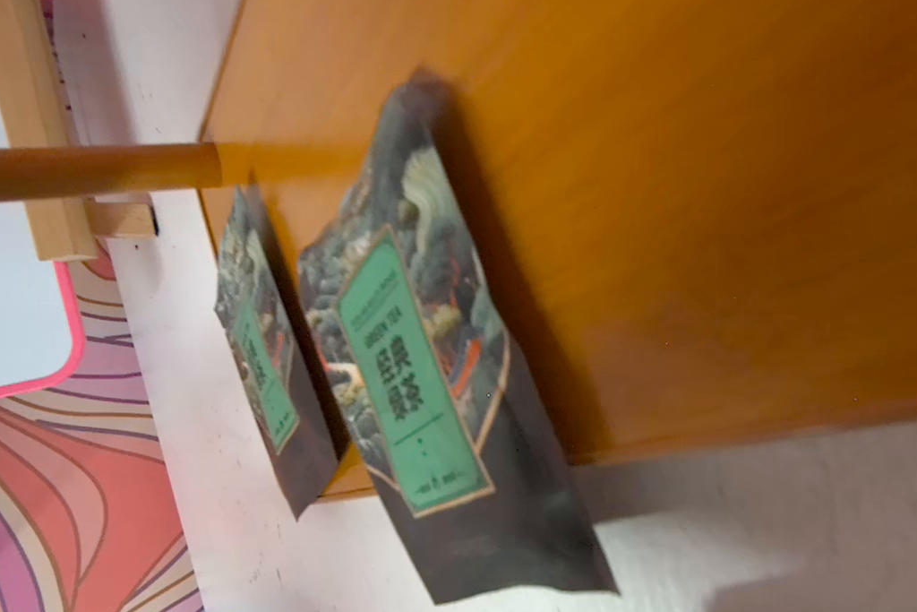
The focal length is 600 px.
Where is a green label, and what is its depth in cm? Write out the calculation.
Location: (438, 469)
Edges: (359, 267), (450, 501)
Apparent size = sqrt((450 - 359)^2 + (501 - 267)^2) = 251 px
Actual size: about 5.0 cm
Depth = focal length * actual size / apparent size = 600 * 5.0 / 251 = 12.0 cm
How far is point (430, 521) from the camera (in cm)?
13.3
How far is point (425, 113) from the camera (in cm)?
11.1
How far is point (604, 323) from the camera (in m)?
0.089
